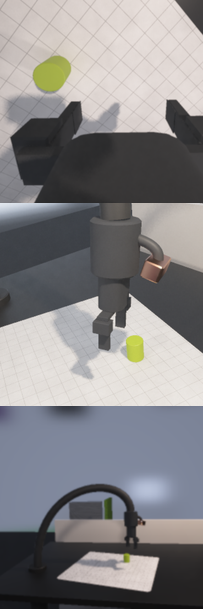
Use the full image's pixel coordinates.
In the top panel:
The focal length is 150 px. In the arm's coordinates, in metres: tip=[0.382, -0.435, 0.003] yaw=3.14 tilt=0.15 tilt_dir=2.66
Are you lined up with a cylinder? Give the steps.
Cylinder: pixel (52, 73)
Spot straight below the gripper: (113, 72)
Gap right in the image ≈ -0.066 m
Gap up in the image ≈ 0.016 m
Image right, in the arm's axes = (cos(yaw), sin(yaw)) = (cos(3.14), sin(3.14)) = (-1.000, 0.002)
Image up, in the arm's axes = (-sin(yaw), cos(yaw)) = (-0.002, -1.000)
Move = gap right × image right + gap up × image up = -0.066 × (-1.000, 0.002) + 0.016 × (-0.002, -1.000) = (0.066, -0.016) m
Goal = tip + move = (0.382, -0.435) + (0.066, -0.016) = (0.448, -0.451) m
Distance to move = √(0.066² + (-0.016)²) = 0.068 m
Lined up (within 0.02 m)? 0.068 ≥ 0.02, so no
